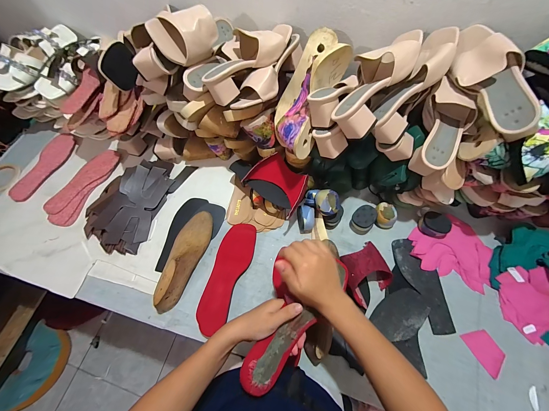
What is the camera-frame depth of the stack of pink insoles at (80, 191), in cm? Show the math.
Edges: (50, 222), (119, 153)
Real span across the view ≈ 28.1 cm
Span in pixels = √((119 - 50)² + (222 - 153)²) = 98 px
Focal length ≈ 240 px
Distance from the camera = focal length · real span / span in pixels = 240 · 28.1 / 98 = 68.8 cm
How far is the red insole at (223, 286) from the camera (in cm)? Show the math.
Edges: (247, 224), (202, 335)
Real span across the view ≈ 28.1 cm
Span in pixels = √((247 - 202)² + (335 - 224)²) = 120 px
Distance from the camera = focal length · real span / span in pixels = 240 · 28.1 / 120 = 56.2 cm
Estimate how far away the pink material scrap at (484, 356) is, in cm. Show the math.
Edges: (462, 334), (497, 378)
Real span across the view ≈ 11.3 cm
Span in pixels = √((497 - 462)² + (378 - 334)²) = 56 px
Distance from the camera = focal length · real span / span in pixels = 240 · 11.3 / 56 = 48.4 cm
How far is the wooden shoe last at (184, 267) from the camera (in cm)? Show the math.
Edges: (208, 212), (156, 310)
Real span across the view ≈ 25.9 cm
Span in pixels = √((208 - 156)² + (310 - 212)²) = 111 px
Distance from the camera = focal length · real span / span in pixels = 240 · 25.9 / 111 = 56.0 cm
